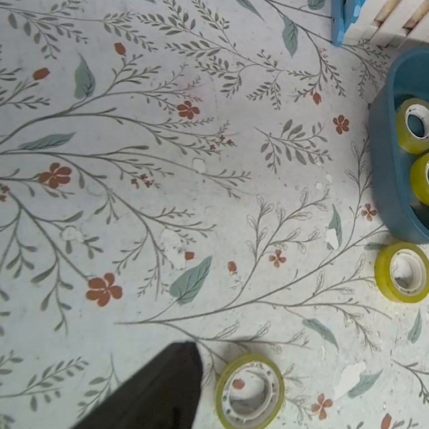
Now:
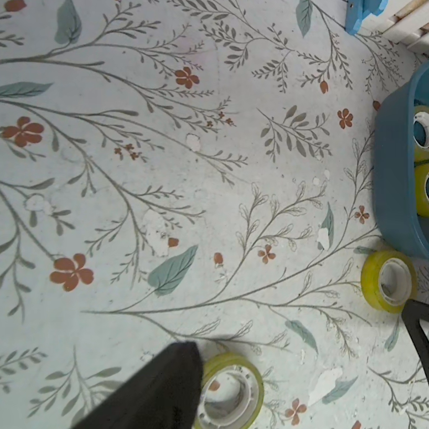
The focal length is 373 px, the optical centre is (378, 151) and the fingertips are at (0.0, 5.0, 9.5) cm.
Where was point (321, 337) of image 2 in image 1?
[340, 333]
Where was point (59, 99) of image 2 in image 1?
[81, 145]
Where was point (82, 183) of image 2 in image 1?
[106, 212]
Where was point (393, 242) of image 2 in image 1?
[400, 234]
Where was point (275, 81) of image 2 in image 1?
[270, 100]
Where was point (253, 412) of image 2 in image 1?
[275, 406]
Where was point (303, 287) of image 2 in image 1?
[316, 286]
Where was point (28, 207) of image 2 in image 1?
[64, 237]
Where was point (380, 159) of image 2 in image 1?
[376, 156]
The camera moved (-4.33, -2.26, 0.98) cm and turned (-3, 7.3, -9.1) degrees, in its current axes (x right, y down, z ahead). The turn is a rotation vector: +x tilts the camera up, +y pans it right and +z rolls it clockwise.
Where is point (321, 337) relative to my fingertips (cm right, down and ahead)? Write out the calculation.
In image 1: (340, 333)
Lens distortion: small
Without the rotation = (340, 333) rotated by (3, -7.3, 9.1) degrees = (266, 302)
Disparity in x = 266 - 321 = -55 px
Pixels from centre = 266 - 378 = -112 px
Depth = (focal length * move right - pixels from centre * move ahead) / disparity = (373 * (-4.33) - (-112) * 0.98) / (-55) = (-1615.09 - (-109.76)) / (-55) = -1505.33 / (-55) = 27.4 cm
Right of the camera: about -4.2 cm
Down from the camera: about 12.9 cm
Offset = (right, down, depth) - fingertips = (-4.2, 12.9, 27.4) - (0.0, 5.0, 9.5) = (-4.2, 7.9, 17.9) cm
Between the fingers? no
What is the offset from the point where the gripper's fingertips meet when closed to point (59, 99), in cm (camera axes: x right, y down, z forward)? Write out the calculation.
In image 1: (81, 145)
Lens distortion: small
Without the rotation = (81, 145) rotated by (3, -7.3, 9.1) degrees = (-1, 66)
Disparity in x = -1 - 59 = -60 px
Pixels from centre = -1 - 378 = -379 px
Depth = (focal length * move right - pixels from centre * move ahead) / disparity = (373 * (-4.33) - (-379) * 0.98) / (-60) = (-1615.09 - (-371.42)) / (-60) = -1243.67 / (-60) = 20.7 cm
Right of the camera: about -17.7 cm
Down from the camera: about -2.7 cm
Offset = (right, down, depth) - fingertips = (-17.7, -2.7, 20.7) - (0.0, 5.0, 9.5) = (-17.7, -7.7, 11.2) cm
Between the fingers? no
